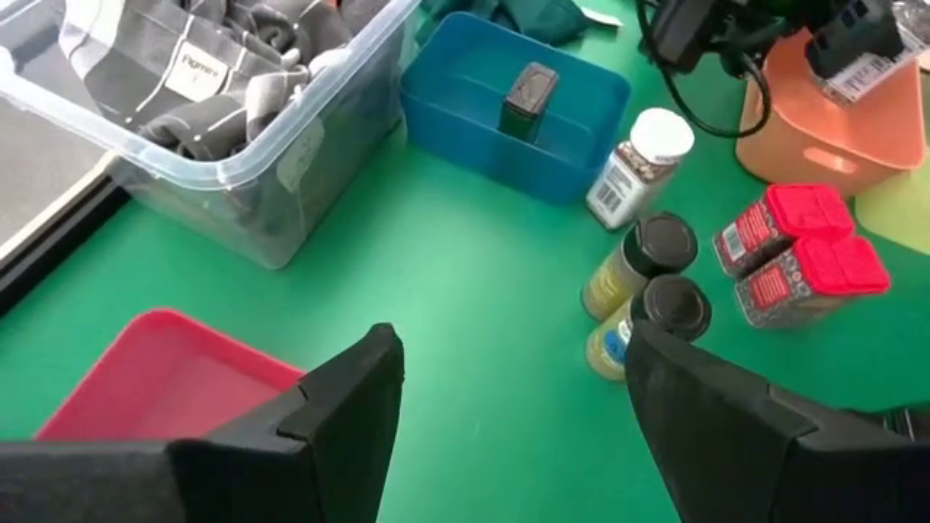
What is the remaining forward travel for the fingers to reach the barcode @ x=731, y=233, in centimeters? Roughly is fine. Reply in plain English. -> The fingertips would draw even with the barcode @ x=731, y=233 after a forward move of 31 cm.
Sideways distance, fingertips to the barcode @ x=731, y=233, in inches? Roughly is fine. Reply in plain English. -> With respect to the gripper tips, the lateral displacement of the barcode @ x=731, y=233 is 9 in right.
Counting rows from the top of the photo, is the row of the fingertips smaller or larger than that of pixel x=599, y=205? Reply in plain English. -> The row number is larger for the fingertips.
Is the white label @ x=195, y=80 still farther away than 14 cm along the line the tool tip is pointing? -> yes
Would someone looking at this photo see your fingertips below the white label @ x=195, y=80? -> Yes.
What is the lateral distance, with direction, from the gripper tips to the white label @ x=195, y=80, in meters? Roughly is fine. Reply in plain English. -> Measured sideways from the fingers, the position of the white label @ x=195, y=80 is 0.17 m left.
